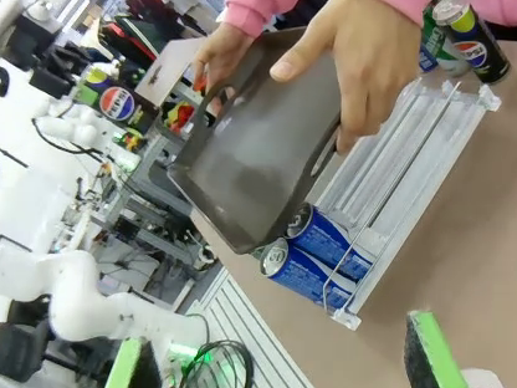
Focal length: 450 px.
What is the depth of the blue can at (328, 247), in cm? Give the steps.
Real size ≈ 4.8 cm
Edge pixels: (320, 260), (341, 228)
Size in pixels = √((341 - 320)² + (260 - 228)²) = 38 px
Depth = focal length · real size / size in pixels = 450 · 4.8 / 38 = 56.8 cm
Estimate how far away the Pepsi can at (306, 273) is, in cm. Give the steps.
Real size ≈ 4.6 cm
Edge pixels: (296, 291), (315, 260)
Size in pixels = √((315 - 296)² + (291 - 260)²) = 36 px
Depth = focal length · real size / size in pixels = 450 · 4.6 / 36 = 57.5 cm
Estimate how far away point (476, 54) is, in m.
0.580
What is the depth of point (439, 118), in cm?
66.1
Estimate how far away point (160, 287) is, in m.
3.255
